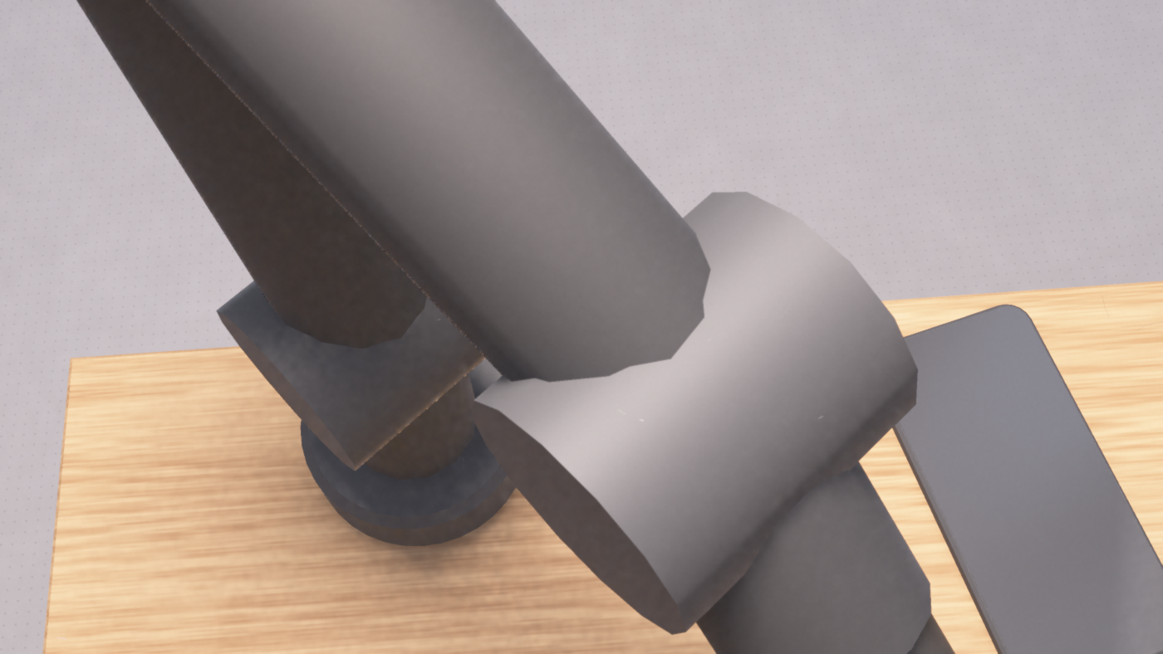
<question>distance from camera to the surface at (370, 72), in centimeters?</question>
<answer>Roughly 26.2 centimeters from the viewpoint.</answer>
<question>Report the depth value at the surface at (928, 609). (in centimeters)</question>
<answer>It's roughly 31.9 centimeters from the lens.</answer>
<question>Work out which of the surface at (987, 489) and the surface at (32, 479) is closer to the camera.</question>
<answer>Looks like the surface at (987, 489).</answer>
